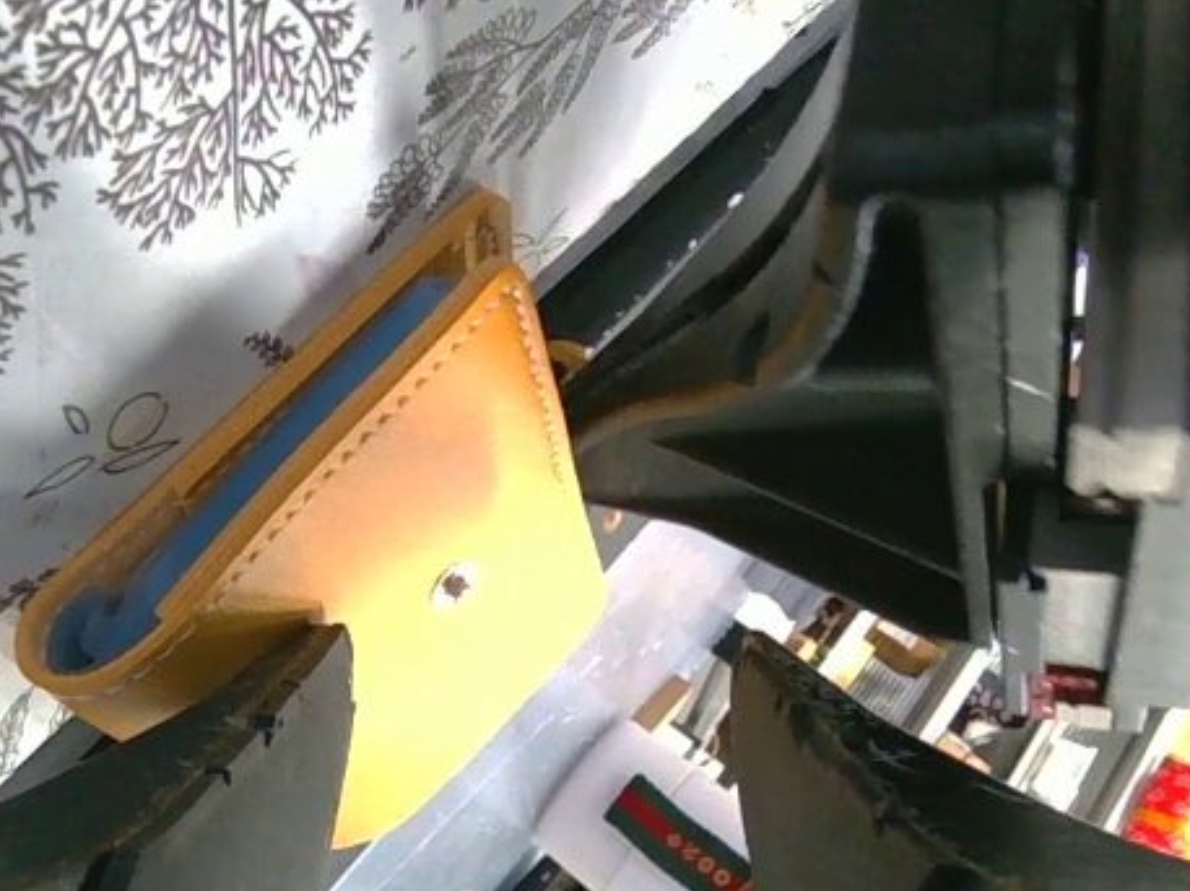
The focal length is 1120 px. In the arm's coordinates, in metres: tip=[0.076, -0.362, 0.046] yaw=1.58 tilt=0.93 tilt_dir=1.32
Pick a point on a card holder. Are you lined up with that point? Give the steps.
Card holder: pixel (367, 507)
Where the gripper would land if lowered vertically: (411, 562)
Gap right in the image ~ -0.003 m
Gap up in the image ~ 0.017 m
Image right, in the arm's axes = (cos(yaw), sin(yaw)) = (cos(1.58), sin(1.58)) = (-0.009, 1.000)
Image up, in the arm's axes = (-sin(yaw), cos(yaw)) = (-1.000, -0.009)
Move = gap right * image right + gap up * image up = -0.003 * (-0.009, 1.000) + 0.017 * (-1.000, -0.009) = (-0.017, -0.003) m
New position = tip + move = (0.076, -0.362) + (-0.017, -0.003) = (0.059, -0.365) m
Distance to move = sqrt((-0.017)**2 + (-0.003)**2) = 0.017 m
Lined up (within 0.02 m)? 0.017 < 0.02, so yes
